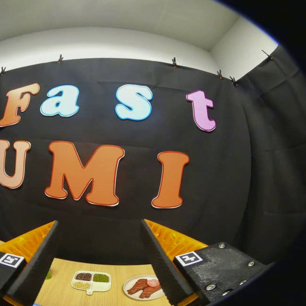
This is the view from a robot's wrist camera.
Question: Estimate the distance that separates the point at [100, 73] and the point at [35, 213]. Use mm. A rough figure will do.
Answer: 993

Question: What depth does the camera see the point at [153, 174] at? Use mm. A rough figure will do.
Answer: 715

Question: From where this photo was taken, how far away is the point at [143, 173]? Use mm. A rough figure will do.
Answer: 704

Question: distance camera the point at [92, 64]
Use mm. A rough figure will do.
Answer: 805

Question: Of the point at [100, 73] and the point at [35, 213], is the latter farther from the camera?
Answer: nope

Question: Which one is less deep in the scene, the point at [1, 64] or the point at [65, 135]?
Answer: point at [65, 135]

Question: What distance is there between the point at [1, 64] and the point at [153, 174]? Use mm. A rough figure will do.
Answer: 2560

